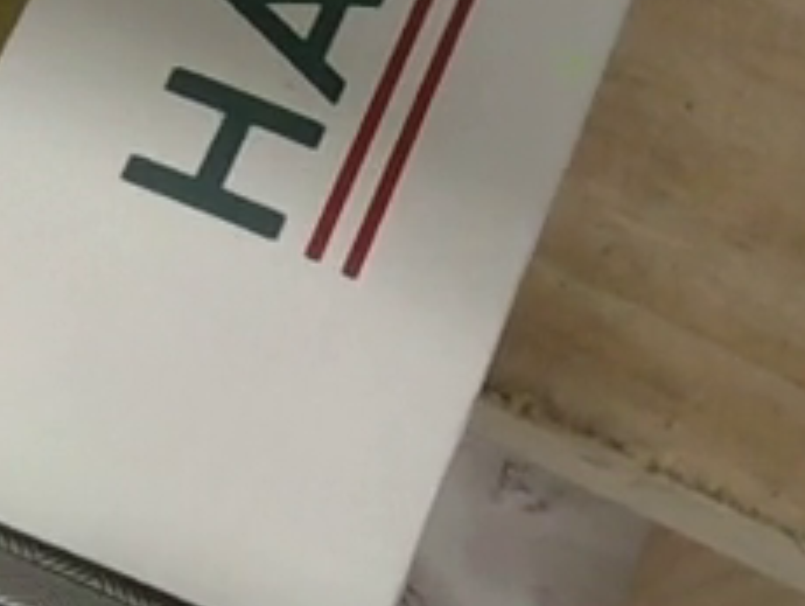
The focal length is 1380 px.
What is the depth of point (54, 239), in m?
0.132
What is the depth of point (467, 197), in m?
0.140
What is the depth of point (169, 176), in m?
0.135
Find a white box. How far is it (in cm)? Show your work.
Location: (141, 415)
Edge pixels: (33, 2), (548, 202)
Size in the image = sqrt((548 - 33)^2 + (202 - 2)^2) = 552 px
Physical size ≈ 5.6 cm
Depth = focal length * physical size / size in the image = 1380 * 5.6 / 552 = 14.0 cm
